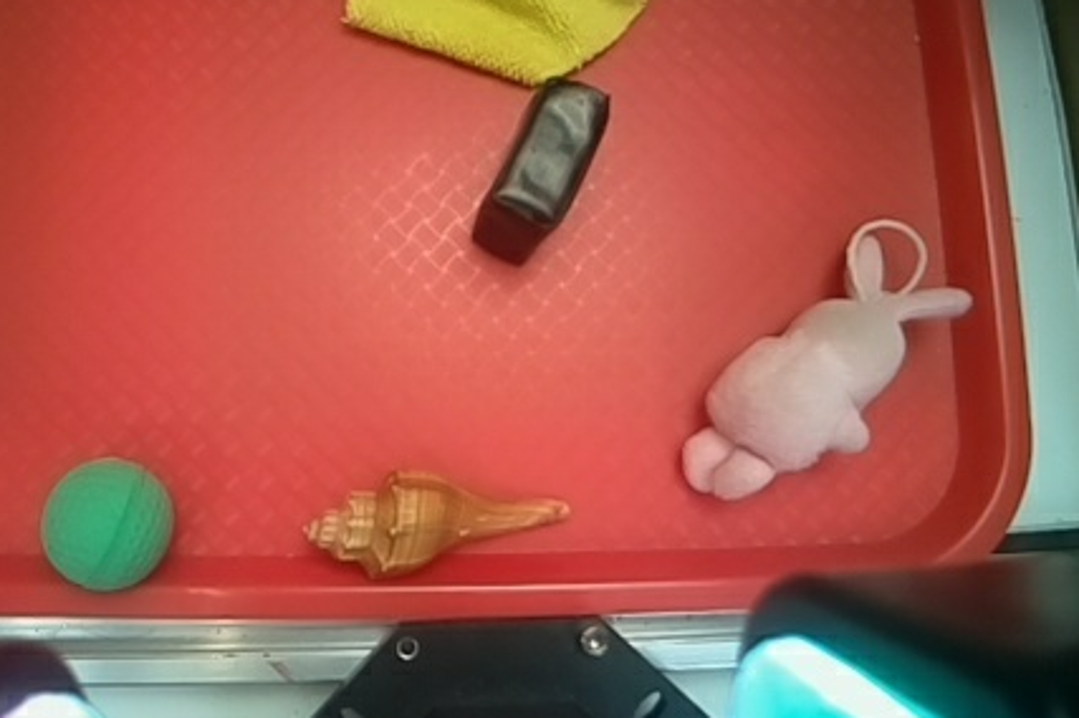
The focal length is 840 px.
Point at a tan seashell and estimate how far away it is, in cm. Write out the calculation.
Position in the image: (425, 522)
Edge pixels: (421, 474), (447, 548)
Apparent size = √((447 - 421)² + (548 - 474)²) = 78 px
Physical size ≈ 2.4 cm
Depth = focal length × physical size / apparent size = 840 × 2.4 / 78 = 25.8 cm
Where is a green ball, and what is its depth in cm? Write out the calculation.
Position in the image: (112, 522)
Edge pixels: (91, 591), (124, 461)
Apparent size = √((124 - 91)² + (591 - 461)²) = 134 px
Physical size ≈ 4.0 cm
Depth = focal length × physical size / apparent size = 840 × 4.0 / 134 = 25.1 cm
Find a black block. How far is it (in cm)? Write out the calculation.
Position in the image: (547, 170)
Edge pixels: (499, 259), (585, 84)
Apparent size = √((585 - 499)² + (259 - 84)²) = 195 px
Physical size ≈ 6.3 cm
Depth = focal length × physical size / apparent size = 840 × 6.3 / 195 = 27.1 cm
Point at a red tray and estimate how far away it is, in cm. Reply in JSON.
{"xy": [173, 251], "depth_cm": 28.8}
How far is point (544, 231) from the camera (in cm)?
26.4
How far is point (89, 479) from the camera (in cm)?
24.9
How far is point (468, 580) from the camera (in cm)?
26.4
